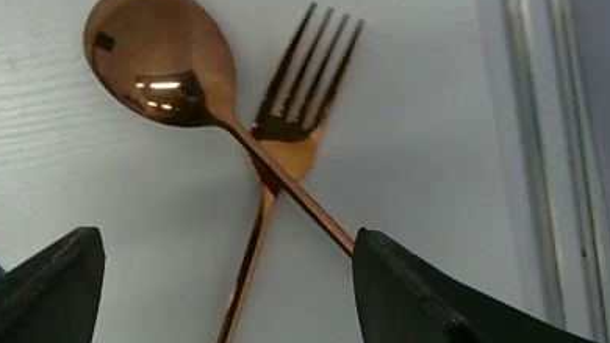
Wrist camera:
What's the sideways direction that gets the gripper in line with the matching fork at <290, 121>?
right
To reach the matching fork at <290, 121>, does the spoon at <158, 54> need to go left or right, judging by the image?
right
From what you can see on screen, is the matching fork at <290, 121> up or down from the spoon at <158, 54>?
down
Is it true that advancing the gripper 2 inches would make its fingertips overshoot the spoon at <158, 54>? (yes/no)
no
